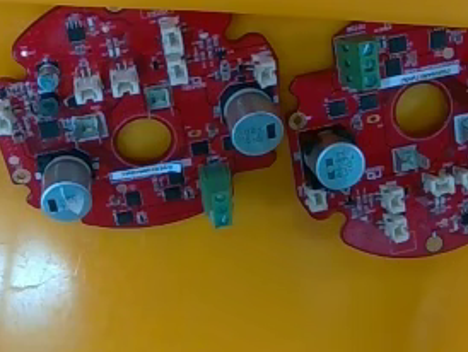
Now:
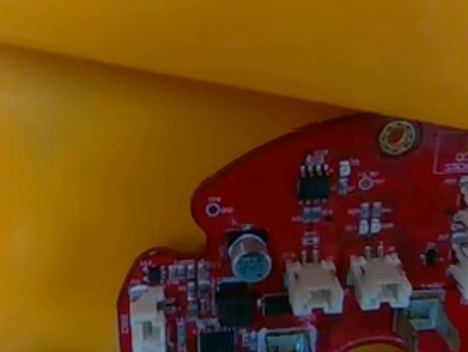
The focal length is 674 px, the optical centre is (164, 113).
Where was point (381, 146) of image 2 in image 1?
[107, 7]
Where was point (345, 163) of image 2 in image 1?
[90, 19]
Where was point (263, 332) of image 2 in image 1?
[73, 118]
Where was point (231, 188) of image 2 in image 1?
[31, 40]
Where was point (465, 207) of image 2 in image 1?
[161, 35]
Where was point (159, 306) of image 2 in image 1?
[6, 109]
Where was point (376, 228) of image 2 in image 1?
[118, 52]
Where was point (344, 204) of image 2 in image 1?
[96, 41]
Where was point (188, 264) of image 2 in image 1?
[19, 84]
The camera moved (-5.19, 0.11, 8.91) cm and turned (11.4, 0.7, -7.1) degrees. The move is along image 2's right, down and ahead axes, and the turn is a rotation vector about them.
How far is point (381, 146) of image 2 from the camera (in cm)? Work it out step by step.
Same point in image 1: (107, 7)
Lens distortion: small
Corrected for the turn = (107, 7) rotated by (-11.4, -0.7, 7.1) degrees = (105, 135)
Parallax in x = 105 - 381 = -276 px
Pixels from centre = 105 - 164 = -59 px
Depth = (focal length · move right - pixels from centre · move ahead) / parallax = (674 · (-5.19) - (-59) · 8.91) / (-276) = (-3498.06 - (-525.69)) / (-276) = -2972.37 / (-276) = 10.8 cm
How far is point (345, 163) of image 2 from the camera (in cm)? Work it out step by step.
Same point in image 1: (90, 19)
Lens distortion: small
Corrected for the turn = (90, 19) rotated by (-11.4, -0.7, 7.1) degrees = (86, 145)
Parallax in x = 86 - 345 = -259 px
Pixels from centre = 86 - 164 = -78 px
Depth = (focal length · move right - pixels from centre · move ahead) / parallax = (674 · (-5.19) - (-78) · 8.91) / (-259) = (-3498.06 - (-694.98)) / (-259) = -2803.08 / (-259) = 10.8 cm
